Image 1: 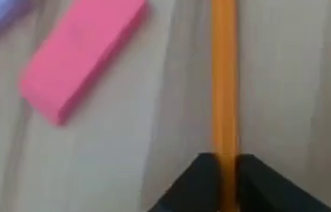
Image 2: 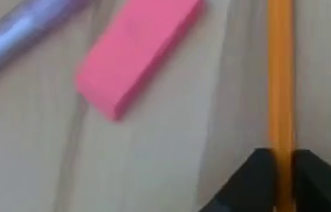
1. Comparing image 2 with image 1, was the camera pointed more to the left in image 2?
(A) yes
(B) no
(A) yes
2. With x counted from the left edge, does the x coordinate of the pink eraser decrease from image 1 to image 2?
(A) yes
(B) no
(B) no
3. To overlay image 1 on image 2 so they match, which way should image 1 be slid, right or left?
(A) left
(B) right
(B) right
